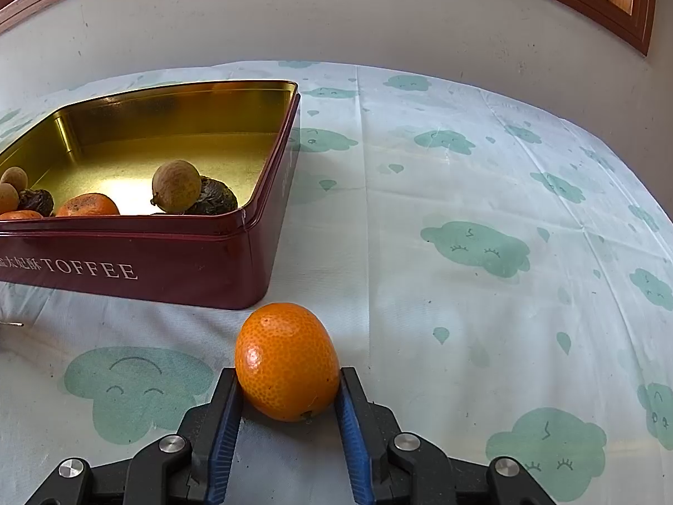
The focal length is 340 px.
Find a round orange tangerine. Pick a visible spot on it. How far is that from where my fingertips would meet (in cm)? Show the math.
Where the fingertips would meet: pixel (290, 386), depth ≈ 12.9 cm
Round orange tangerine: pixel (284, 354), depth ≈ 10.2 cm
Ahead = object depth - fingertip depth = 10.2 - 12.9 = -2.7 cm
Right of the fingertips ≈ -0.2 cm
Down from the fingertips ≈ -1.8 cm
Total distance = √(ahead² + right² + down²) = √((-2.7)² + (-0.2)² + (-1.8)²) = 3.3 cm
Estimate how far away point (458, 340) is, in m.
0.14
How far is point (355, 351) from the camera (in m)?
0.14
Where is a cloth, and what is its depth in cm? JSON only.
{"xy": [507, 291], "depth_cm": 15.7}
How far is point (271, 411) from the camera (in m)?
0.10
